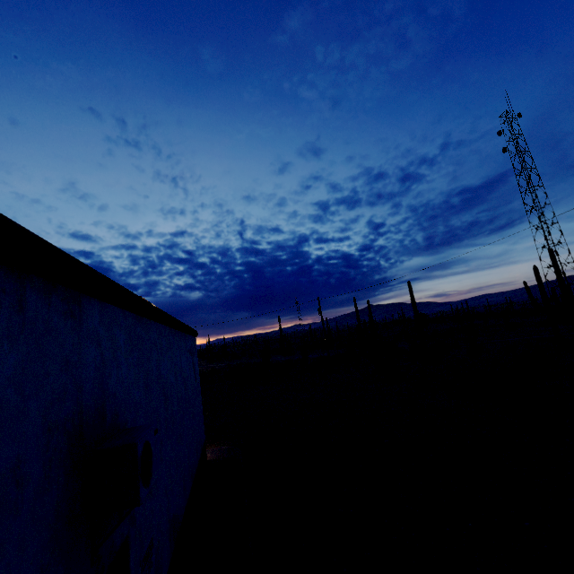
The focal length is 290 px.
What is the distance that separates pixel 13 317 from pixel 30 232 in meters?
0.60

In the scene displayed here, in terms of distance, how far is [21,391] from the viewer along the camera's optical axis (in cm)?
188

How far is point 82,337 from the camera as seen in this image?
108 inches

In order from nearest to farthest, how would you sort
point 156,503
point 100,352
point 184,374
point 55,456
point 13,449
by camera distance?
point 13,449 < point 55,456 < point 100,352 < point 156,503 < point 184,374

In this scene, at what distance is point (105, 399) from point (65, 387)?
81 centimetres

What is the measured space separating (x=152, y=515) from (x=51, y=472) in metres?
2.87

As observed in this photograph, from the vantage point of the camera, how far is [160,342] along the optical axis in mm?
5785

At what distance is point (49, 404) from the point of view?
2148 millimetres

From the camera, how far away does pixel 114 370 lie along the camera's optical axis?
3.39 metres

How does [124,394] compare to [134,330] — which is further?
[134,330]

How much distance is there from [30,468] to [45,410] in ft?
1.21

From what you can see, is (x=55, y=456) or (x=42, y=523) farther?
(x=55, y=456)

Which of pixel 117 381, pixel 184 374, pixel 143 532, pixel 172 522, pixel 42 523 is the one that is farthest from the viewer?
pixel 184 374

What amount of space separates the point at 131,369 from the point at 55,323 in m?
1.86

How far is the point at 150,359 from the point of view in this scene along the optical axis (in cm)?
494

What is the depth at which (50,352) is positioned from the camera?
2.23 meters

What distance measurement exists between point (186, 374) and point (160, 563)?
479 cm

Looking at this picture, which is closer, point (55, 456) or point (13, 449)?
point (13, 449)

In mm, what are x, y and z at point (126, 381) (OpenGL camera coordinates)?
(-2086, -1226, -3719)

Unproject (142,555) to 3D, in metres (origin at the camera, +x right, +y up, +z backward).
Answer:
(-1.81, -3.35, -3.58)

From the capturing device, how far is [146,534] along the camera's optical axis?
3.83 metres

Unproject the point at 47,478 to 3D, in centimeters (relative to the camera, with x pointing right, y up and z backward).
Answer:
(-169, -135, -203)

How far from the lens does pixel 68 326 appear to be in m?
2.52
